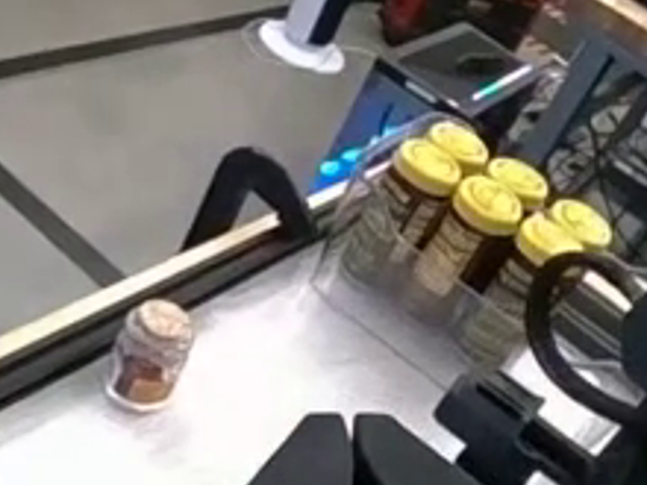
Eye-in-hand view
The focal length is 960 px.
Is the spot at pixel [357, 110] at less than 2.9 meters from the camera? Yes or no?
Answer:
yes
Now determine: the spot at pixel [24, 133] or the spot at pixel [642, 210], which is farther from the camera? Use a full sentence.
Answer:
Of the two, the spot at pixel [24, 133] and the spot at pixel [642, 210], the farther is the spot at pixel [642, 210].
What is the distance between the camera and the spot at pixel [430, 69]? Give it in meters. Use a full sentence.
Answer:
The spot at pixel [430, 69] is at a depth of 2.04 meters.
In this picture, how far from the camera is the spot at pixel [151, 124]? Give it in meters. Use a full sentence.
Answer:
The spot at pixel [151, 124] lies at roughly 2.49 meters from the camera.
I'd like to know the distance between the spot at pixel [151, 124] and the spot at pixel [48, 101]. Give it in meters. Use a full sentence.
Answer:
Measured point to point, the spot at pixel [151, 124] and the spot at pixel [48, 101] are 0.27 meters apart.
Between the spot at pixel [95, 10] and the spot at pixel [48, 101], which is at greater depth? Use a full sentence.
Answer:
Given the spot at pixel [95, 10] and the spot at pixel [48, 101], the farther one from the lens is the spot at pixel [95, 10].
